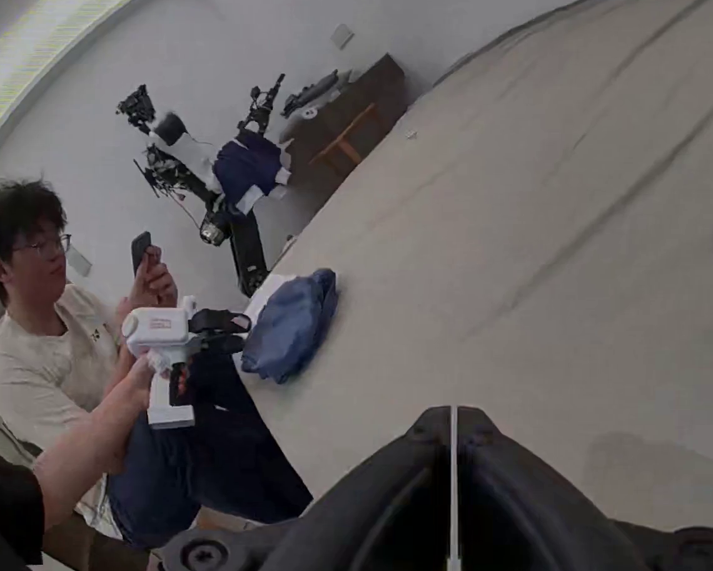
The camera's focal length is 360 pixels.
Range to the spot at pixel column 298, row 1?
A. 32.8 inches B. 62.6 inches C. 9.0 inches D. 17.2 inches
B
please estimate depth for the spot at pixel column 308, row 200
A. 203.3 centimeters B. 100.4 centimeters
A
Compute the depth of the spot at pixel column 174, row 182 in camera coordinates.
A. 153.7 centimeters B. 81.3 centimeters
A
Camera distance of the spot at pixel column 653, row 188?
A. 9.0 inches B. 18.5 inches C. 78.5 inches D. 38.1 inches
A
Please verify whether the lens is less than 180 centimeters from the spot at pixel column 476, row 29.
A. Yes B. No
A
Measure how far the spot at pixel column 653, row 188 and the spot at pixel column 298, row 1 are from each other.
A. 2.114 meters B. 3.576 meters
A
